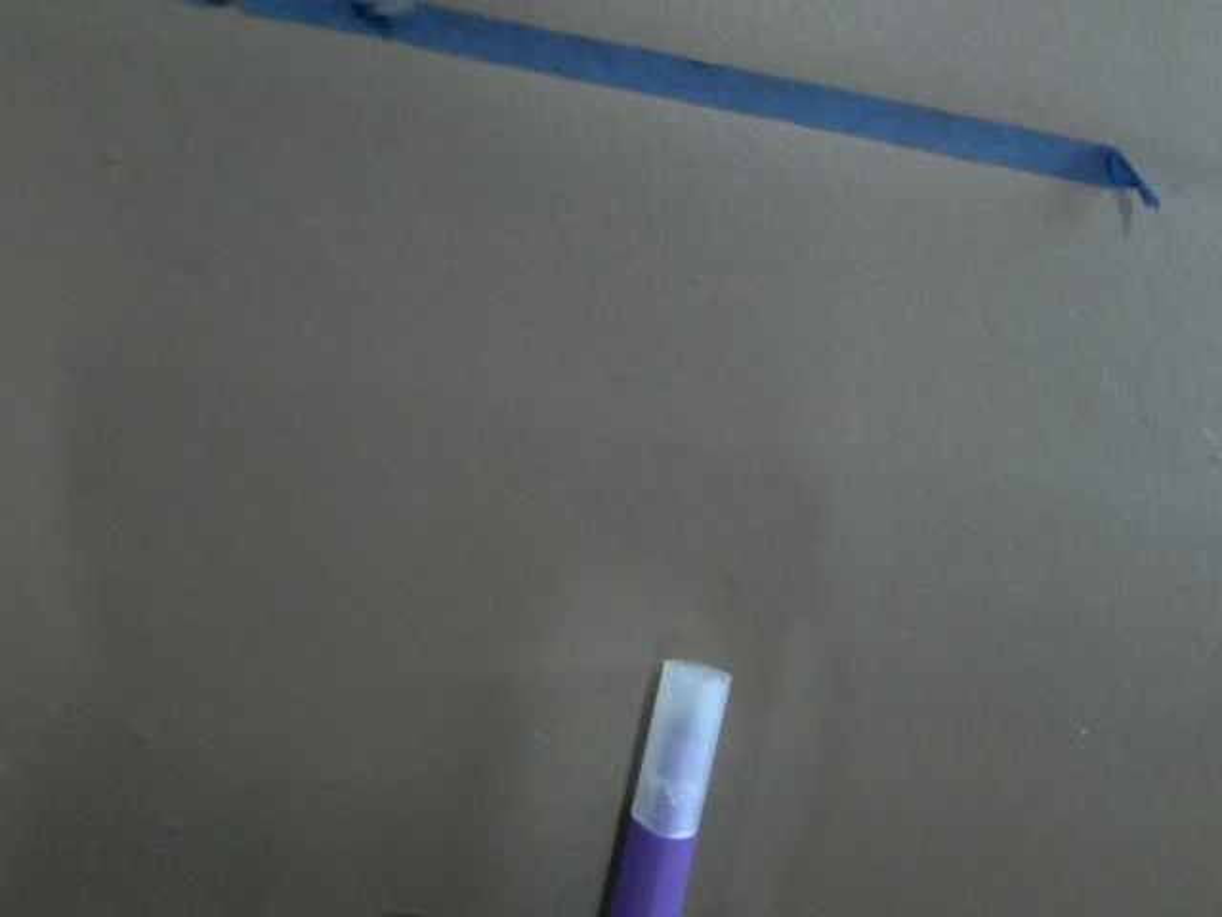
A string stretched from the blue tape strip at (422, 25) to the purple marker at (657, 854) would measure 0.190 m.
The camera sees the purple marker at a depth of 0.192 m.
